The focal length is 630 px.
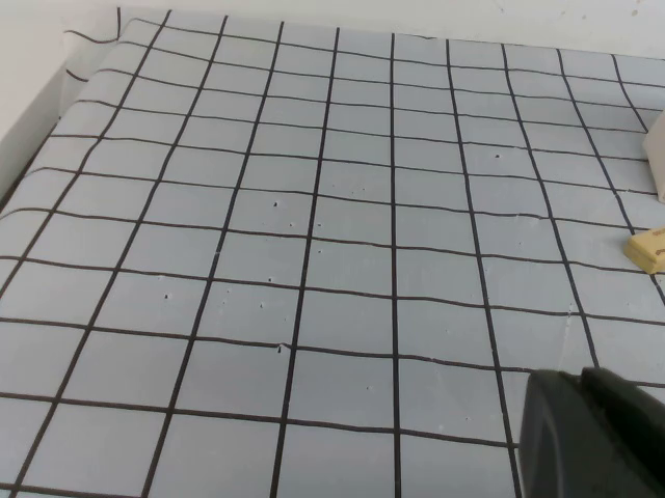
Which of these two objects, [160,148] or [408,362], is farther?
[160,148]

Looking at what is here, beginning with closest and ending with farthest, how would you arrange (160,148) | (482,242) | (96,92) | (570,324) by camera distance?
(570,324) < (482,242) < (160,148) < (96,92)

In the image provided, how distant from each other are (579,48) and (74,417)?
52.3cm

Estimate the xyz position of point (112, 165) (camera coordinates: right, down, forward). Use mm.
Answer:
(-138, -59, 405)

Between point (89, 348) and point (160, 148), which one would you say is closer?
point (89, 348)

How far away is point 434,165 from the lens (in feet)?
1.41

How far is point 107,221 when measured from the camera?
365mm

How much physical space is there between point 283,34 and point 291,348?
0.35 m

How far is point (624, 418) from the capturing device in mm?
92

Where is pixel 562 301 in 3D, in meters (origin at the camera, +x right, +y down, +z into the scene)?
(0.127, 0.024, 0.342)

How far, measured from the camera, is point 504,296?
1.121 ft

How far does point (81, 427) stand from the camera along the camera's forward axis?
268mm

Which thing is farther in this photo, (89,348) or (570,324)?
(570,324)

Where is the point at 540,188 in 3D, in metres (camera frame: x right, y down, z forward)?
(0.141, -0.046, 0.418)

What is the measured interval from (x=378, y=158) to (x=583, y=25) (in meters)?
0.27

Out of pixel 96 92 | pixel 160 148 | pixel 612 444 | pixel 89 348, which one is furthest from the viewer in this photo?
pixel 96 92

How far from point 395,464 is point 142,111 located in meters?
0.31

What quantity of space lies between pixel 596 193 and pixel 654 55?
0.24m

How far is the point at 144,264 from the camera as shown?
34.1 cm

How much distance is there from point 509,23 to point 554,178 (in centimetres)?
20.9

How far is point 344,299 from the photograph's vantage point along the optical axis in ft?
1.09

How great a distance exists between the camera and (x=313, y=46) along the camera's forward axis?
54.6 cm

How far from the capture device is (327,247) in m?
0.36
